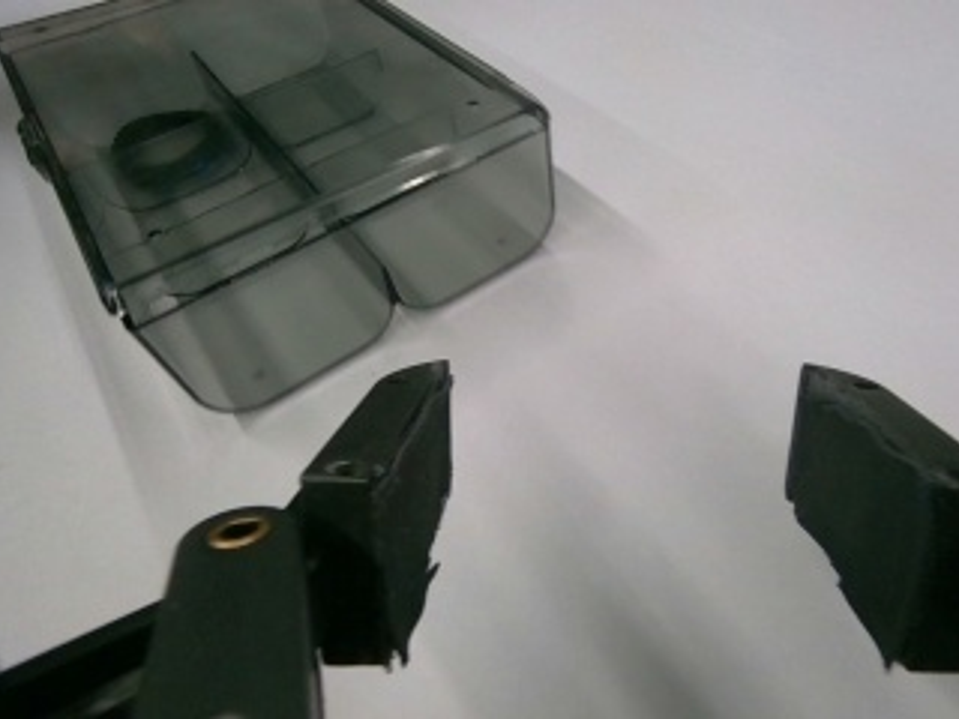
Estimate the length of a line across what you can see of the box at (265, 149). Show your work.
Physical size ≈ 12.6 cm
Edge pixels: (79, 244), (464, 48)
Apparent size = √((464 − 79)² + (244 − 48)²) = 432 px
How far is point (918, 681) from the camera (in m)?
0.132
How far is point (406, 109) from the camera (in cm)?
27.2
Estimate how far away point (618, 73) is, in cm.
29.3
